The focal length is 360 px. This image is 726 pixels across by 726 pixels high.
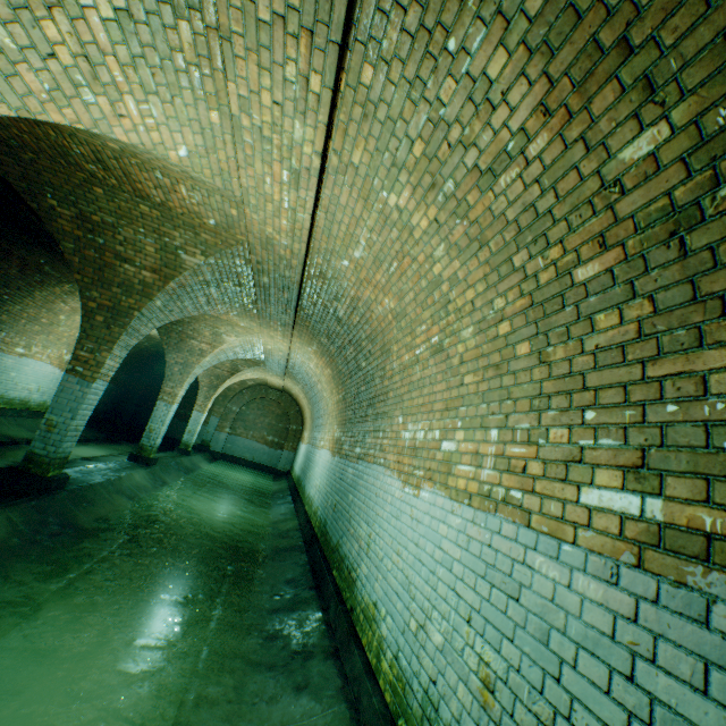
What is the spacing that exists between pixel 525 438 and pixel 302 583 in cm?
474

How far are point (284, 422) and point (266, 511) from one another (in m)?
10.7

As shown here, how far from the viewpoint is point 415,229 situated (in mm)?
3248

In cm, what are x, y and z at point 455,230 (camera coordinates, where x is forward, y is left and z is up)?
(282, -72, 103)

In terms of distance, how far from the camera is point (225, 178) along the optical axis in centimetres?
400

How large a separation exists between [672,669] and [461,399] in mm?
2027

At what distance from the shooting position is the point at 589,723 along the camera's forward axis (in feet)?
4.50

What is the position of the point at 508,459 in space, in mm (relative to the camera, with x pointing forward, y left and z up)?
(2291, -920, -612)

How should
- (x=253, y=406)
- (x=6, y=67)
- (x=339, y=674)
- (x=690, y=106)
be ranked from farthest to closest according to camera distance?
(x=253, y=406) > (x=339, y=674) > (x=6, y=67) > (x=690, y=106)

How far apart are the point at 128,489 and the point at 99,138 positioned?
277 inches

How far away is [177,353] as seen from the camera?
35.6 feet

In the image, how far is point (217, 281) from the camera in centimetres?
662

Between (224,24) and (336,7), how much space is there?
818 millimetres

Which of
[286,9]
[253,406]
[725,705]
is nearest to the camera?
[725,705]

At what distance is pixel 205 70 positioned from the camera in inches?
111

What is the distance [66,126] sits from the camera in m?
3.95

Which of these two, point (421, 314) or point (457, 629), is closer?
point (457, 629)

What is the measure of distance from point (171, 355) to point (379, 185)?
31.9 feet

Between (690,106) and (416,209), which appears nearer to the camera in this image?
(690,106)

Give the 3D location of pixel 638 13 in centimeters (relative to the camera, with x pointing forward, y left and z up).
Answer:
(139, -105, 134)

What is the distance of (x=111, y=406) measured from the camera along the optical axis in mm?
18359

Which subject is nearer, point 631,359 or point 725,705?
point 725,705

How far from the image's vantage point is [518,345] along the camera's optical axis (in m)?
2.39
